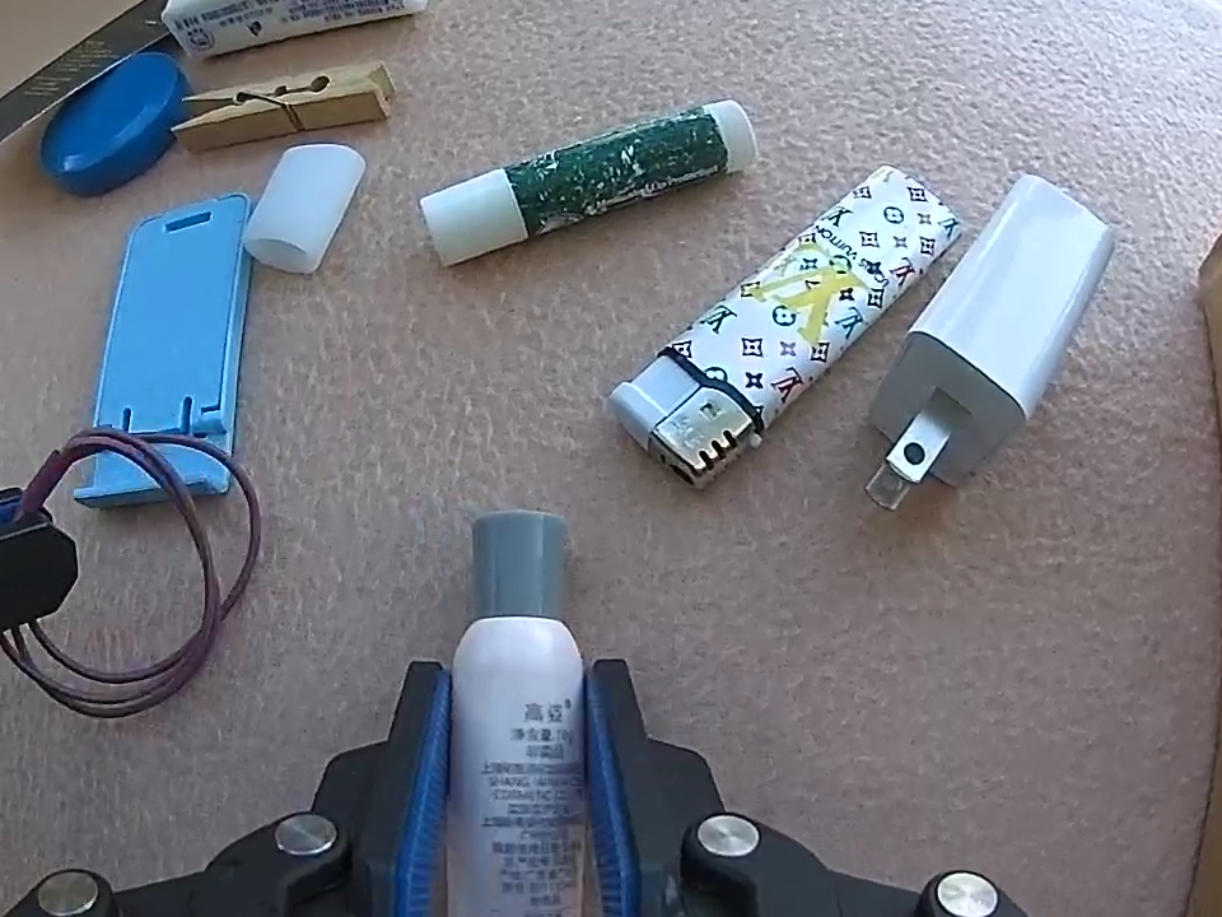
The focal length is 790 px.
camera depth of the blue cap at [111, 130]	7.3 inches.
the patterned lighter at [718, 383]-the white tube at [308, 194] closer to camera	The patterned lighter.
the grey cap at [521, 550] span across	0.6 inches.
depth to the grey cap at [521, 550]	4.8 inches.
